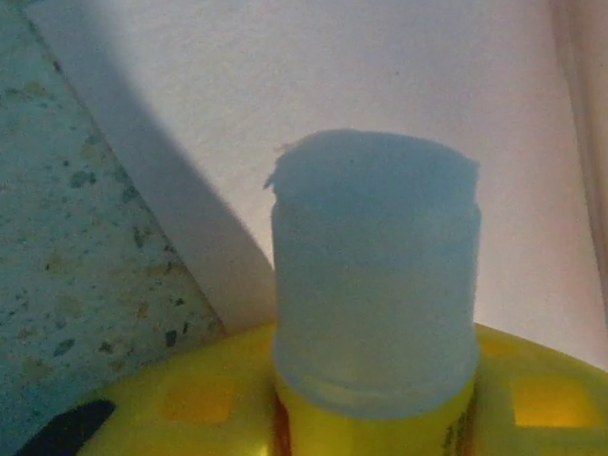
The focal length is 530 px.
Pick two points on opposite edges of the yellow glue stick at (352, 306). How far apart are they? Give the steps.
Actual size ≈ 2.4 cm
Endpoints: (278, 306), (472, 306)
Size in pixels = 472 − 278 = 194 px
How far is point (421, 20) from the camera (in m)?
0.10
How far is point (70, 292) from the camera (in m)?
0.07
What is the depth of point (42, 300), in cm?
6.7
